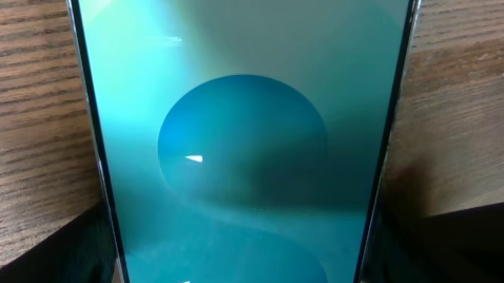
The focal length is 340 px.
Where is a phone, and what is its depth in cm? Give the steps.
Pixel: (243, 37)
Opposite edges: (89, 113), (393, 113)
Apparent size = 393 − 89 = 304 px
Actual size ≈ 6.7 cm
Depth = focal length × actual size ÷ apparent size = 340 × 6.7 ÷ 304 = 7.5 cm
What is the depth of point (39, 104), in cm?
7.9
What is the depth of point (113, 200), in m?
0.08
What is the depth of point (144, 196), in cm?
8.2
